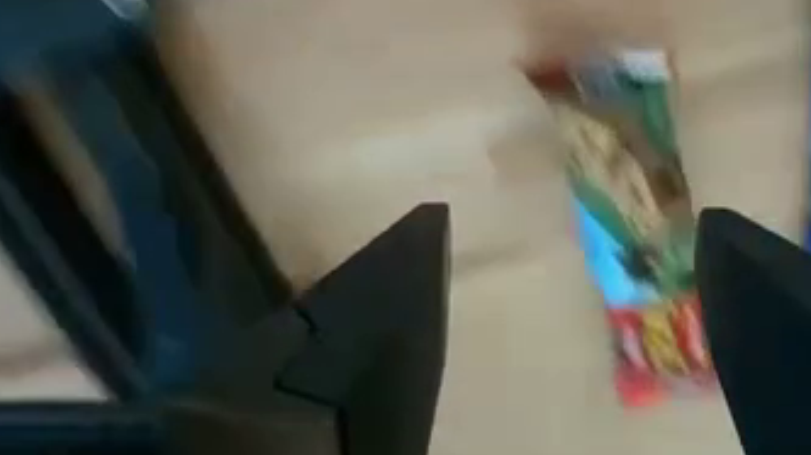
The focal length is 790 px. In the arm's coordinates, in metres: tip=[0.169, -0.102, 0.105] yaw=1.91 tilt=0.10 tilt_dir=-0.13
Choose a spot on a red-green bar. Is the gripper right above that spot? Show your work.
Red-green bar: at (627, 246)
Spot straight below the gripper: (570, 3)
Gap right in the picture ≈ 0.018 m
Gap up in the picture ≈ -0.068 m
Picture right, in the arm's axes = (cos(yaw), sin(yaw)) = (cos(1.91), sin(1.91)) = (-0.333, 0.943)
Picture up, in the arm's axes = (-sin(yaw), cos(yaw)) = (-0.943, -0.333)
Move = gap right * picture right + gap up * picture up = 0.018 * (-0.333, 0.943) + (-0.068) * (-0.943, -0.333) = (0.058, 0.040) m
New position = tip + move = (0.169, -0.102) + (0.058, 0.040) = (0.227, -0.062) m
Distance to move = sqrt(0.058^2 + 0.040^2) = 0.070 m
Lined up (within 0.02 m)? 0.070 >= 0.02, so no
